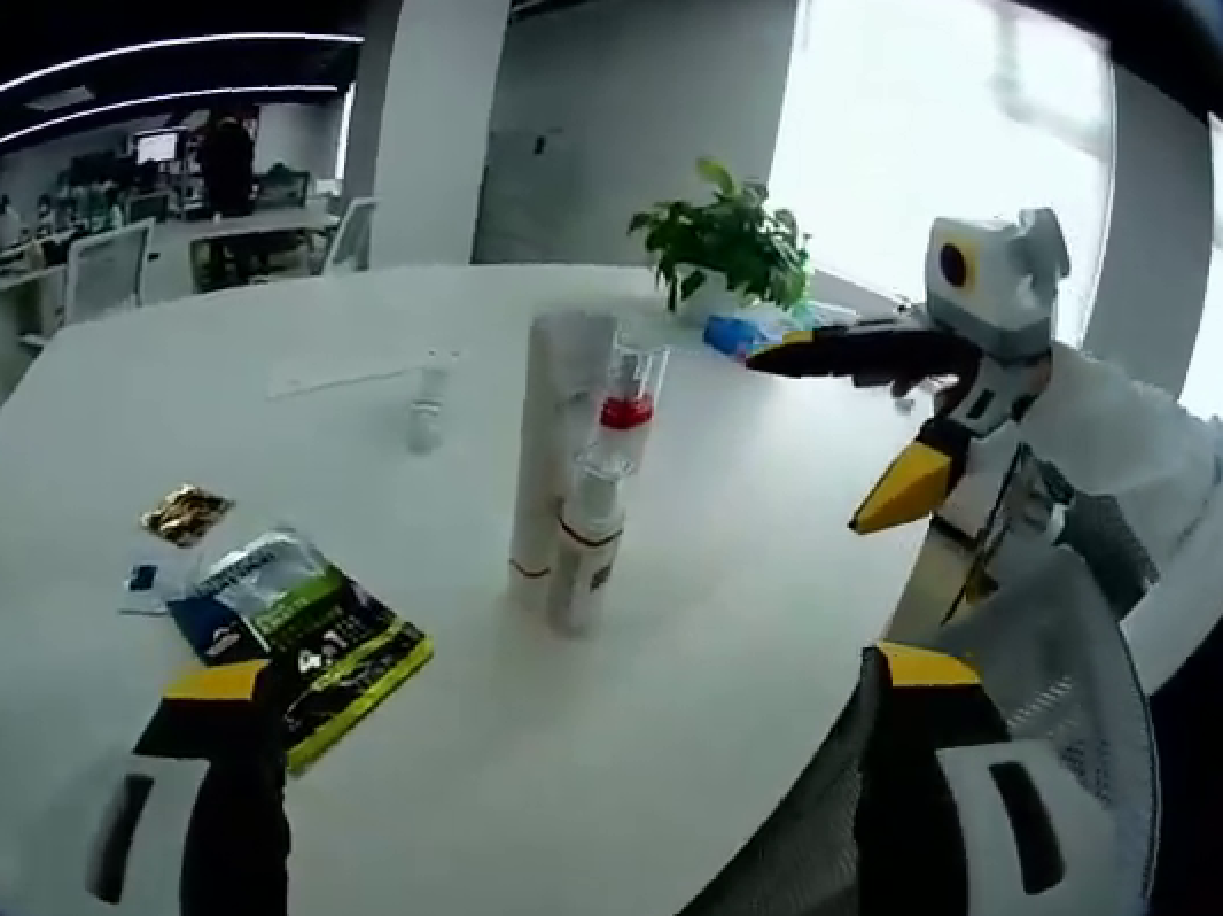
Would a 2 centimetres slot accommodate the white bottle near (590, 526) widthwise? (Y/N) N.
